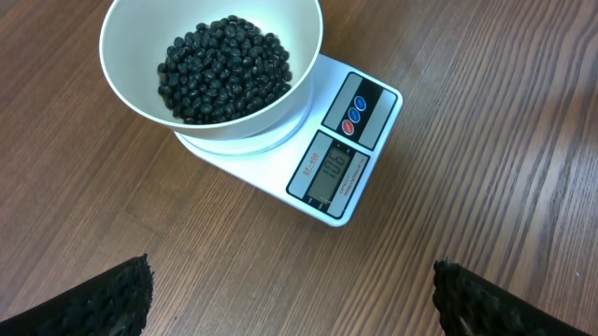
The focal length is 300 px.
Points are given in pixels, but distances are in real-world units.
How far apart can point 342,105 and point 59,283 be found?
1.011 feet

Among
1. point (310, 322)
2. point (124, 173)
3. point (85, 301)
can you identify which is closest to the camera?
point (85, 301)

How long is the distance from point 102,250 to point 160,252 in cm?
5.5

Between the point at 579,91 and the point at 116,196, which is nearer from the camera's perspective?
the point at 116,196

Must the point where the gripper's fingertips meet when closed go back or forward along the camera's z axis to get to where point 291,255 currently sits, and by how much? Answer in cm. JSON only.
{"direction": "forward", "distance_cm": 18.1}

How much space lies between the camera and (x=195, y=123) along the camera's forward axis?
26.0 cm

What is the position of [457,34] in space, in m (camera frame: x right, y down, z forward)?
(0.182, -0.156, 0.347)

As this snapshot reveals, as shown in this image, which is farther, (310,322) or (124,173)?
(124,173)

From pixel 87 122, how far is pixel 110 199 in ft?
0.303

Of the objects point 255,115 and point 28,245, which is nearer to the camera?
point 255,115

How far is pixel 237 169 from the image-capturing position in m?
0.278

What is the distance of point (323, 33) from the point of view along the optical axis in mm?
347

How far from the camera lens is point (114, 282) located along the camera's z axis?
0.077 metres

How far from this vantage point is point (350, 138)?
0.947ft

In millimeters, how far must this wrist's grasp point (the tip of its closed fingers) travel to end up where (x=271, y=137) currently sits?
185

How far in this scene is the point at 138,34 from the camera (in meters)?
0.255

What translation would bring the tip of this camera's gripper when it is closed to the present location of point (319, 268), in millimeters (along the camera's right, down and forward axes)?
(18, 56, 177)

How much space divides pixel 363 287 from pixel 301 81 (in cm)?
18.3

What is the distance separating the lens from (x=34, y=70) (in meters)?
0.339

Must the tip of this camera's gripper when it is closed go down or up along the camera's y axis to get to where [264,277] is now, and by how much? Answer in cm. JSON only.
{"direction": "down", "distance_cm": 6.4}

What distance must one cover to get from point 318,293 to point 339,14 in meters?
0.308

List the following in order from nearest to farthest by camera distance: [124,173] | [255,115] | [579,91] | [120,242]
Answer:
[255,115] → [120,242] → [124,173] → [579,91]

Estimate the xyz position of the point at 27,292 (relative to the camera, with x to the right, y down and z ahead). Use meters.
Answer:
(-0.244, 0.111, 0.269)

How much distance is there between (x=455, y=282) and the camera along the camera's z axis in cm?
8.8

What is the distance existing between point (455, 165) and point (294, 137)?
0.162 m

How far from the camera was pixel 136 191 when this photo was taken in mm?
296

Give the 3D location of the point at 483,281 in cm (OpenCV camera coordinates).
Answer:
(4.8, 3.0, 7.9)
